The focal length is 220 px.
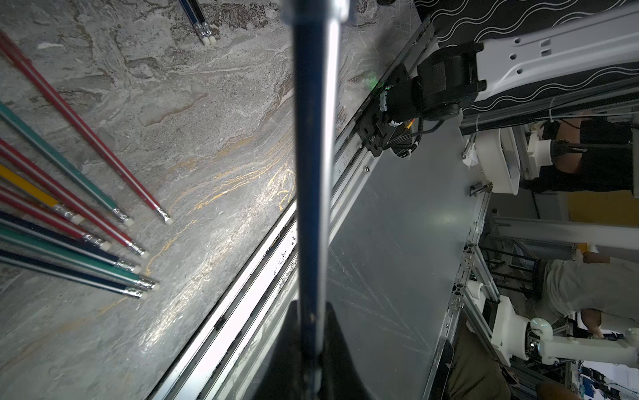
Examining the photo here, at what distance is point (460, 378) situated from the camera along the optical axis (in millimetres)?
724

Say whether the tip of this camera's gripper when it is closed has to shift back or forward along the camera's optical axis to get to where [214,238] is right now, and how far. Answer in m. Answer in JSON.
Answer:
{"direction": "forward", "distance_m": 0.145}

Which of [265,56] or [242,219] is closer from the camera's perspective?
[242,219]

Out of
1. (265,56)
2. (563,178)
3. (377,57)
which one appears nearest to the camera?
(265,56)

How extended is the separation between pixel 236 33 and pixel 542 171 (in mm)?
1584

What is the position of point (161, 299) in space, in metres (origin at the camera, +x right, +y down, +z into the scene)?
(-0.145, 0.098, 0.211)

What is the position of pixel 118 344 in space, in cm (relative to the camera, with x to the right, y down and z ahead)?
(-16.9, 12.5, 19.2)

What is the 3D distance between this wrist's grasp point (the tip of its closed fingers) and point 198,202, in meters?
0.19

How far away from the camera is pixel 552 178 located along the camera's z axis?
116.1 cm

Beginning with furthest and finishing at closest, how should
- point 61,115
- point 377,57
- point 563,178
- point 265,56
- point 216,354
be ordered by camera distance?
point 563,178 > point 377,57 > point 265,56 > point 216,354 > point 61,115

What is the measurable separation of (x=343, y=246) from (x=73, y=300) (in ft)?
0.96

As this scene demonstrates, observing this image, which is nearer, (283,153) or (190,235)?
(190,235)

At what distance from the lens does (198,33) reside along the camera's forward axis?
0.23 meters

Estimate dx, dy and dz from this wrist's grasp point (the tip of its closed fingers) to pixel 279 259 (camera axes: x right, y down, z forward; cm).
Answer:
(-4.5, 3.4, 19.1)

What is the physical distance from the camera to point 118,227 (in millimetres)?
194

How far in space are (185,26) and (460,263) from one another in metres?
0.73

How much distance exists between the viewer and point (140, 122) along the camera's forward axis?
0.671ft

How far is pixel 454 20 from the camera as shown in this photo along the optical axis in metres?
0.52

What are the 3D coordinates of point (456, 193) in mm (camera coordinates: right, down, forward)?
(382, 10, 599)

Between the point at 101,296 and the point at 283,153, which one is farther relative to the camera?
the point at 283,153

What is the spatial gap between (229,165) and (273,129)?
71 mm

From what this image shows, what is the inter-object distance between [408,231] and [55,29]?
528 millimetres

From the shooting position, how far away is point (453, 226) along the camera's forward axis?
1.928 feet

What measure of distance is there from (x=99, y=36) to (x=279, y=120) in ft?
0.58

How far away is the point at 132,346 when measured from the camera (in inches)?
7.79

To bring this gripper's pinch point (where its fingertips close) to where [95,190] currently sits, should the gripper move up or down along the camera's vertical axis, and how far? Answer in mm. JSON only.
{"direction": "up", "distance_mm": 50}

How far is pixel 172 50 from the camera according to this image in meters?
0.22
